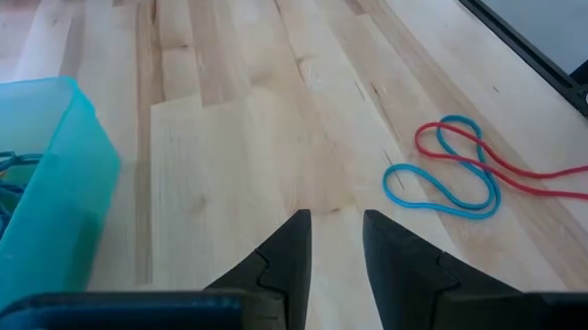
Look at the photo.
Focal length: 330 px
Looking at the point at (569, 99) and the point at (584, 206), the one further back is the point at (569, 99).
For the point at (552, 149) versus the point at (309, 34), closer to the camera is the point at (552, 149).
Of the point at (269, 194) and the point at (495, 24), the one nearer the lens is the point at (269, 194).
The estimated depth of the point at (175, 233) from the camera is 21.3cm.
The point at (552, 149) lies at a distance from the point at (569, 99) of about 5.4cm.
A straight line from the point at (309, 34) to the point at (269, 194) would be 18.0cm long.
